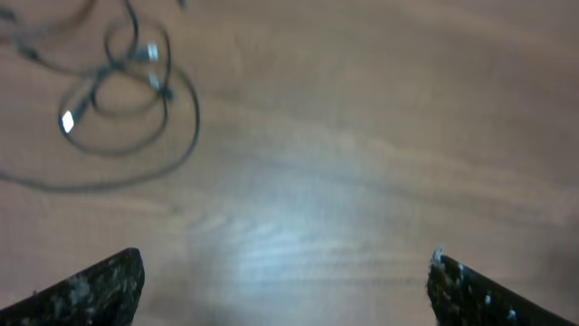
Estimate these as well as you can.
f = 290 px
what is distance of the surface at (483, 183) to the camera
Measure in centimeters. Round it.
47 centimeters.

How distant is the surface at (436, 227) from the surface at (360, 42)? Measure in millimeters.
336 millimeters.

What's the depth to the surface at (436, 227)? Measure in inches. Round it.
17 inches.

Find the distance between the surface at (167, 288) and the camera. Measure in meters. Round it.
0.33 meters.

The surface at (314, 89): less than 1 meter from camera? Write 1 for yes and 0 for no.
1

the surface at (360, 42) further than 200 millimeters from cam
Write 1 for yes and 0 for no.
1

